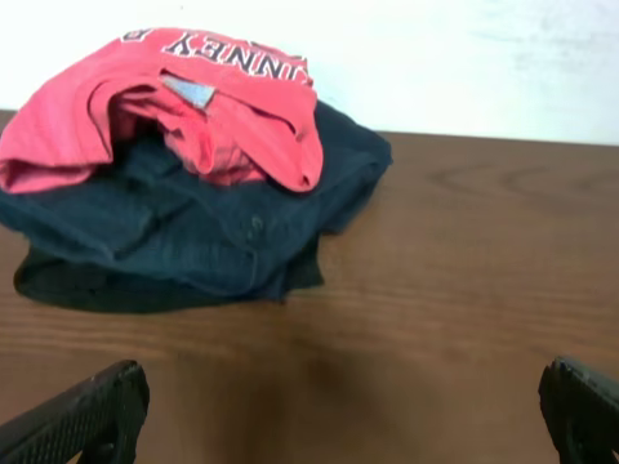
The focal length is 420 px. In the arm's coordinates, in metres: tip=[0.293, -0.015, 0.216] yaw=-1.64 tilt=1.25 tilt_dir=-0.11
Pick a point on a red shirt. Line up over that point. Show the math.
Red shirt: at (241, 139)
Spot straight below the gripper: below the image
Error right in the image: about -0.065 m
Error up in the image: about 0.211 m
Image right, in the arm's axes = (cos(yaw), sin(yaw)) = (cos(-1.64), sin(-1.64)) = (-0.069, -0.998)
Image up, in the arm's axes = (-sin(yaw), cos(yaw)) = (0.998, -0.069)
Move = error right * image right + error up * image up = -0.065 * (-0.069, -0.998) + 0.211 * (0.998, -0.069) = (0.215, 0.050) m
Target = tip + move = (0.293, -0.015) + (0.215, 0.050) = (0.508, 0.035) m
Distance to move = sqrt(0.215^2 + 0.050^2) = 0.221 m
Lined up before the move (within 0.02 m)? 0.221 >= 0.02, so no
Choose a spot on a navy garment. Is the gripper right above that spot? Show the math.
Navy garment: at (155, 224)
Spot straight below the gripper: below the image
Error right in the image: about -0.123 m
Error up in the image: about 0.175 m
Image right, in the arm's axes = (cos(yaw), sin(yaw)) = (cos(-1.64), sin(-1.64)) = (-0.069, -0.998)
Image up, in the arm's axes = (-sin(yaw), cos(yaw)) = (0.998, -0.069)
Move = error right * image right + error up * image up = -0.123 * (-0.069, -0.998) + 0.175 * (0.998, -0.069) = (0.183, 0.111) m
Target = tip + move = (0.293, -0.015) + (0.183, 0.111) = (0.476, 0.096) m
Distance to move = sqrt(0.183^2 + 0.111^2) = 0.214 m
Lined up (within 0.02 m)? 0.214 >= 0.02, so no
